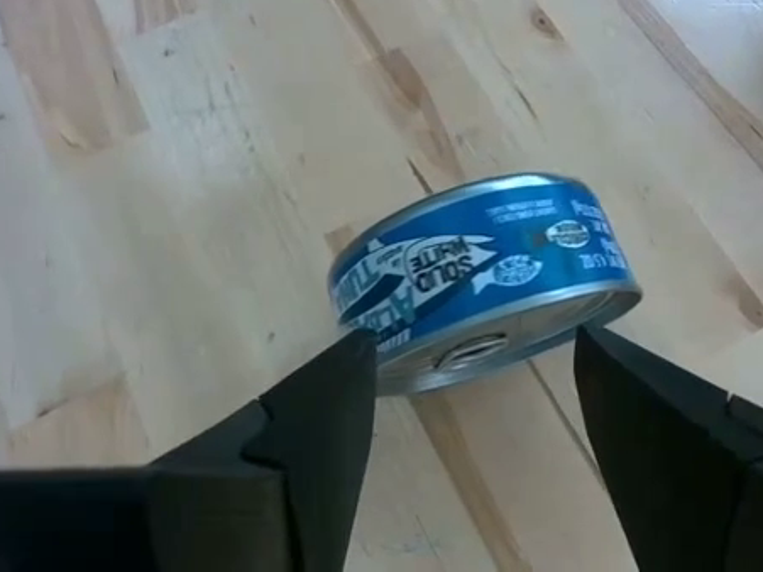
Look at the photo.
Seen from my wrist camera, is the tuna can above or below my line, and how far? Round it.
up 1 cm
